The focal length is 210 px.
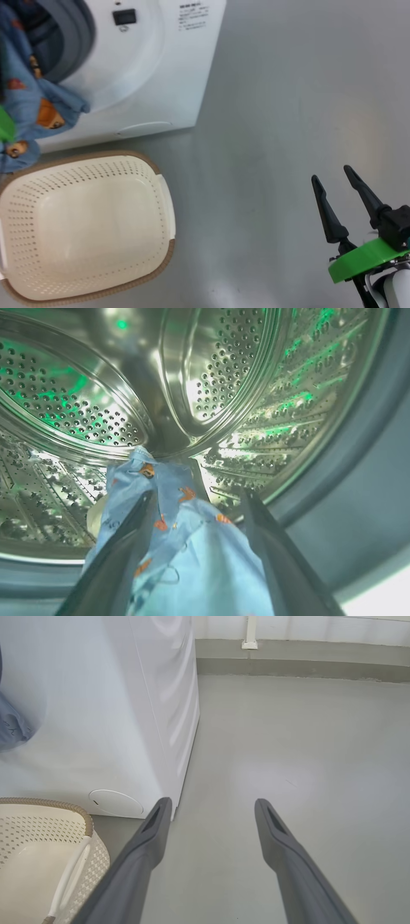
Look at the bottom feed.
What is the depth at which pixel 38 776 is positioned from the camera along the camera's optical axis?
0.367 meters

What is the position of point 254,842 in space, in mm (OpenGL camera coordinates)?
(100, -145, -415)

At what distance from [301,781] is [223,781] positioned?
191 millimetres

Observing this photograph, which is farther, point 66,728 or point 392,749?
point 392,749

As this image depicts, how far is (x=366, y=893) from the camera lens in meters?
0.340

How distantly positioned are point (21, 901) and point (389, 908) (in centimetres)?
64.9

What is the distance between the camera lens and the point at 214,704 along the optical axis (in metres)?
0.756

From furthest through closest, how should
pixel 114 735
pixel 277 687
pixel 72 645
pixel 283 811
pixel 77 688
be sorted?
pixel 277 687
pixel 283 811
pixel 114 735
pixel 77 688
pixel 72 645

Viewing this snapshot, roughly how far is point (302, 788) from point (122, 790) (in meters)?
0.395

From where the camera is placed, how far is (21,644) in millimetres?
211

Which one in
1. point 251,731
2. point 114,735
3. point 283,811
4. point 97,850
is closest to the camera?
point 114,735

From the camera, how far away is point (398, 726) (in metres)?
0.616

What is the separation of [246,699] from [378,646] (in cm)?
70.0

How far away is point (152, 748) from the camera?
12.05 inches

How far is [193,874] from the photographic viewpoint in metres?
0.386

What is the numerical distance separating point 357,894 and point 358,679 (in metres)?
0.827

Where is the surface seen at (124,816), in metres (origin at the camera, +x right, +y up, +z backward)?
(-0.169, -0.098, -0.446)

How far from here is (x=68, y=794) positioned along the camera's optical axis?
0.402 m

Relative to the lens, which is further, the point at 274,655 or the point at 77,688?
the point at 274,655

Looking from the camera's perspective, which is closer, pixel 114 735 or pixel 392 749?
pixel 114 735

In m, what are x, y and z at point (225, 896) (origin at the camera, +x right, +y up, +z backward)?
(0.037, -0.217, -0.357)

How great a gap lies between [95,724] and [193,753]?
354 mm

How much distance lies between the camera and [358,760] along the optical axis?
537 mm
